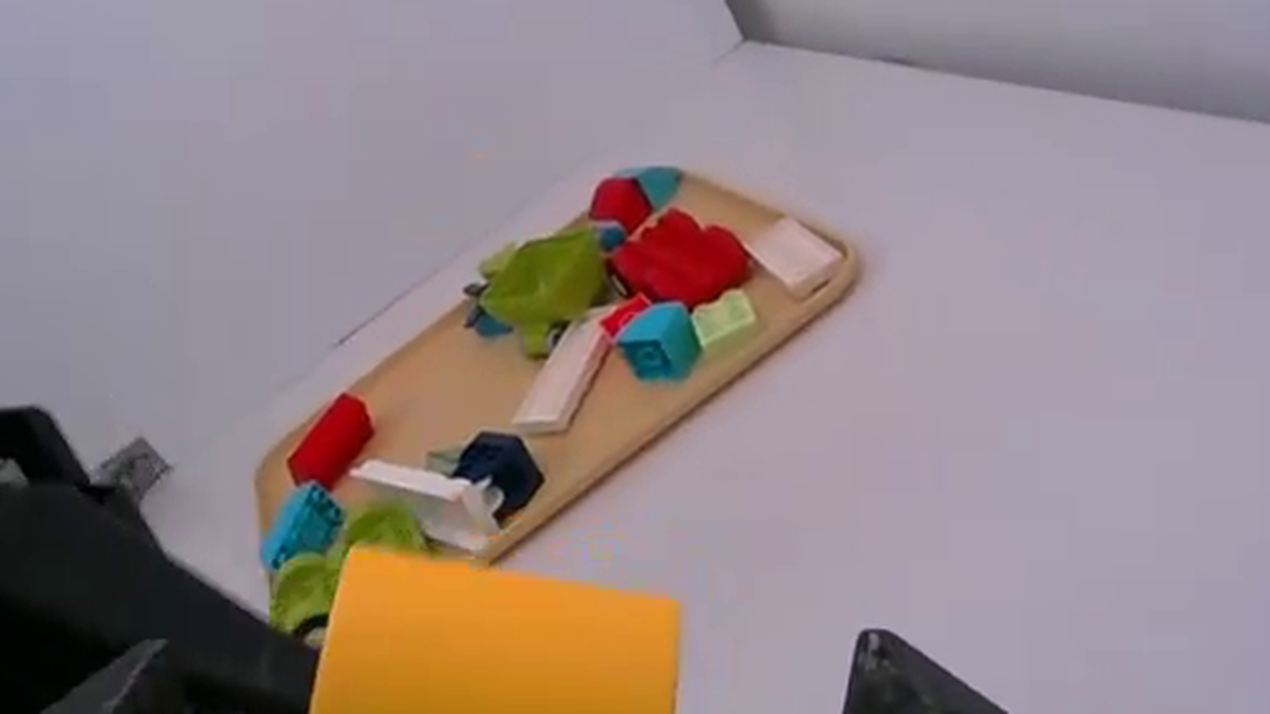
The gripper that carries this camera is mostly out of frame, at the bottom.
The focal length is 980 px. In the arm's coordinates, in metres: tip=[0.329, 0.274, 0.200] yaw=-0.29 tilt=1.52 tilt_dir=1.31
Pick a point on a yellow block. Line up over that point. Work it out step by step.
Yellow block: pixel (487, 710)
Spot straight below the gripper: (519, 690)
Offset right in the image ~ 0.001 m
Offset up in the image ~ -0.008 m
Image right, in the arm's axes = (cos(yaw), sin(yaw)) = (cos(-0.29), sin(-0.29)) = (0.958, -0.286)
Image up, in the arm's axes = (-sin(yaw), cos(yaw)) = (0.286, 0.958)
Move = offset right * image right + offset up * image up = 0.001 * (0.958, -0.286) + (-0.008) * (0.286, 0.958) = (-0.001, -0.008) m
New position = tip + move = (0.329, 0.274) + (-0.001, -0.008) = (0.328, 0.266) m
Distance to move = sqrt((-0.001)**2 + (-0.008)**2) = 0.008 m
Lined up to begin with (within 0.02 m)? 0.008 < 0.02, so yes
